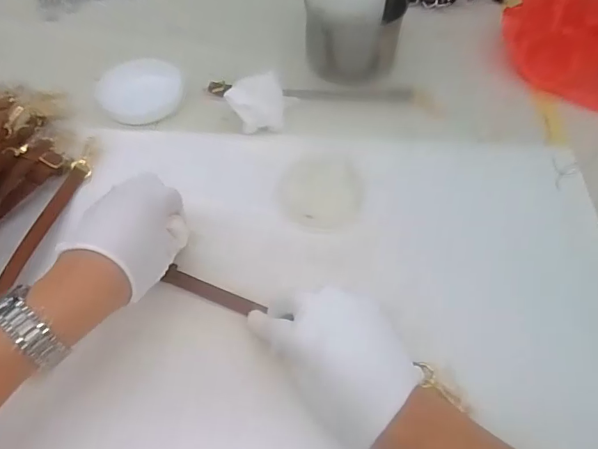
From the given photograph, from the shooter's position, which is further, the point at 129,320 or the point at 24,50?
the point at 24,50

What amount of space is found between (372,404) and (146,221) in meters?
0.246

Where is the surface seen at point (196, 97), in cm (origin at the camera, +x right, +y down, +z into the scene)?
(-14.3, -17.6, 60.9)

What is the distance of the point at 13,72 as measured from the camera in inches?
28.91

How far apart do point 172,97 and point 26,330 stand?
0.387 meters

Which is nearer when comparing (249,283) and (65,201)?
(249,283)

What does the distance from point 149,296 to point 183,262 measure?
0.172ft

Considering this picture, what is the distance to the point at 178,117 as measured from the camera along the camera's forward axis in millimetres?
589

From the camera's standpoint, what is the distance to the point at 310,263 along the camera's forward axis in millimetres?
474

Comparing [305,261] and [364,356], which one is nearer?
[364,356]

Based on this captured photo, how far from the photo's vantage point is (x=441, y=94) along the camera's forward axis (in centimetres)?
61.2

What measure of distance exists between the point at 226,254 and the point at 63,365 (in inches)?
7.20

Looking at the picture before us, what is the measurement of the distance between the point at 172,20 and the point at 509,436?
74.0 centimetres

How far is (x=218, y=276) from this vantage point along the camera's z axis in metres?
0.461

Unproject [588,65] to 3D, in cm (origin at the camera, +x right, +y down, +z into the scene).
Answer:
(40.9, -22.4, 61.6)

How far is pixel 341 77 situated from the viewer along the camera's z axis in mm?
628

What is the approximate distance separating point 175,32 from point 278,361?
0.560 metres

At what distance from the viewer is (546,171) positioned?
544mm

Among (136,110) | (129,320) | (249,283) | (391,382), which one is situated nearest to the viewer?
(391,382)

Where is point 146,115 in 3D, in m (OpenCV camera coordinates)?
(-0.204, -0.146, 0.585)

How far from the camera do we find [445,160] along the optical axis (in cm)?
54.2

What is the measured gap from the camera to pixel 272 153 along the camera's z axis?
1.806 ft

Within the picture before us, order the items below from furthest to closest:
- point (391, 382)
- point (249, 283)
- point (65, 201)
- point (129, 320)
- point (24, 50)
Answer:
point (24, 50)
point (65, 201)
point (249, 283)
point (129, 320)
point (391, 382)
